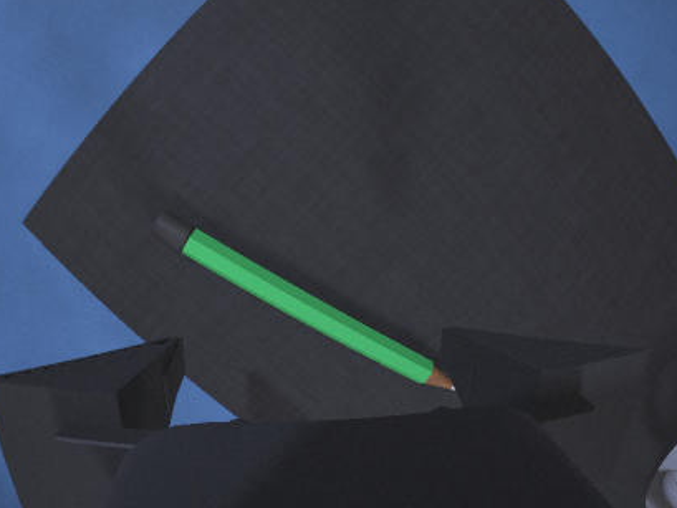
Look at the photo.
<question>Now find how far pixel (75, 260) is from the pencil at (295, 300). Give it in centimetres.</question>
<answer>8.5 cm</answer>
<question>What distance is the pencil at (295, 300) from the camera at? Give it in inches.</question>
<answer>6.4 in</answer>
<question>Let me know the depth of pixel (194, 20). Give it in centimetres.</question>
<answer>14.5 cm</answer>
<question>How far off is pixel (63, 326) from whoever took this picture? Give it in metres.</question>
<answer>0.166 m</answer>
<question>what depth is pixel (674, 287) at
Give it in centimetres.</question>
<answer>19.4 cm</answer>
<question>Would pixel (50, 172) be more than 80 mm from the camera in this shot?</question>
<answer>yes</answer>
